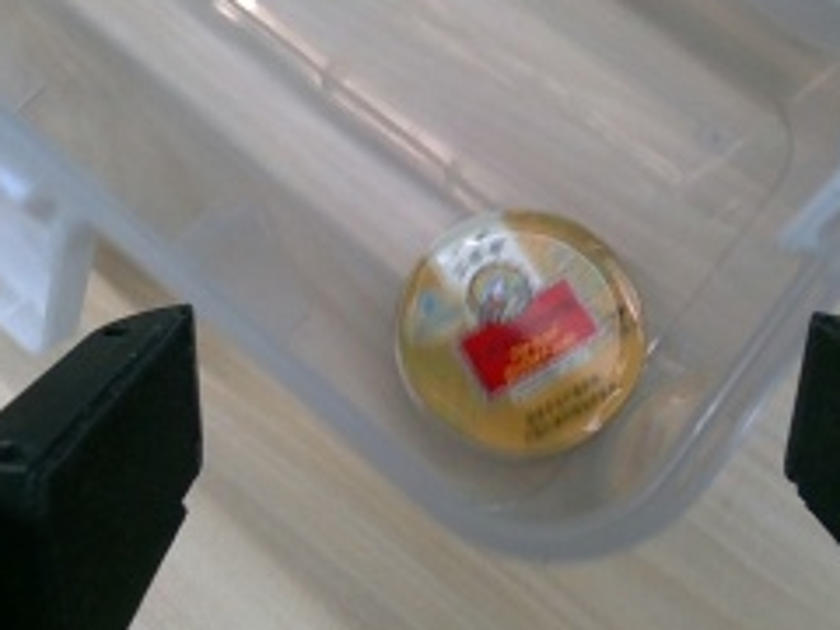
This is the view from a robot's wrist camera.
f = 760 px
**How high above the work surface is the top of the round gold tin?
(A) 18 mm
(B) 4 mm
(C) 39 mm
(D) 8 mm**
C

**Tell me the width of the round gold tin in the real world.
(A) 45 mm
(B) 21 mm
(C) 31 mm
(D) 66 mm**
D

